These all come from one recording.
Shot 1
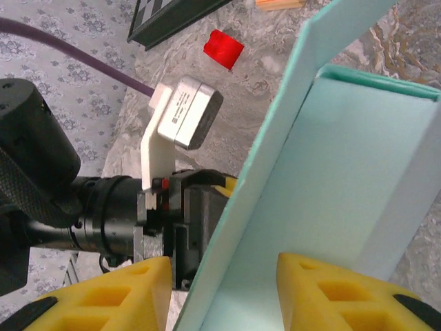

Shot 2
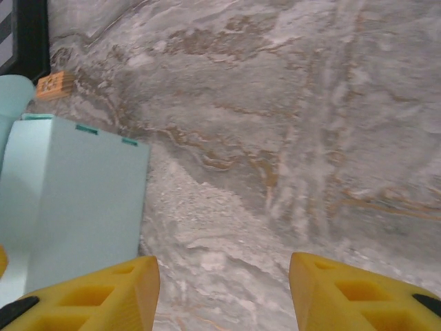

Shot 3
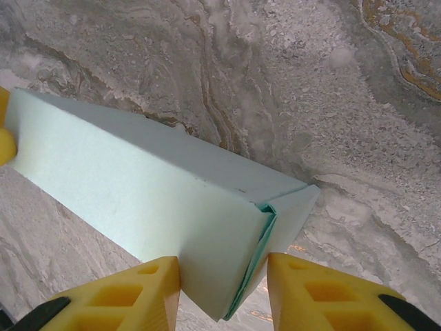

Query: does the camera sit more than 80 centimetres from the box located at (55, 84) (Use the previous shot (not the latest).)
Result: no
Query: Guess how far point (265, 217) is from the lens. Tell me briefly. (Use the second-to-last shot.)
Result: Its depth is about 20.5 centimetres.
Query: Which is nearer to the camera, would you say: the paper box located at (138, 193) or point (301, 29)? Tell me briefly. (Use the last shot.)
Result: The paper box located at (138, 193), I think.
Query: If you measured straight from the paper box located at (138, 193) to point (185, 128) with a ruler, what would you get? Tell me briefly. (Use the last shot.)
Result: Straight line: 11.8 centimetres.
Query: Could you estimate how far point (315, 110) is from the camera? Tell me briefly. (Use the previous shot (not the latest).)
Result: Looks like 19.8 centimetres.
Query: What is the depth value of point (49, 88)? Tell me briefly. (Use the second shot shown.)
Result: It's roughly 36.0 centimetres from the lens.
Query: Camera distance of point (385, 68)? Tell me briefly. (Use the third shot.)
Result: 15.2 centimetres.
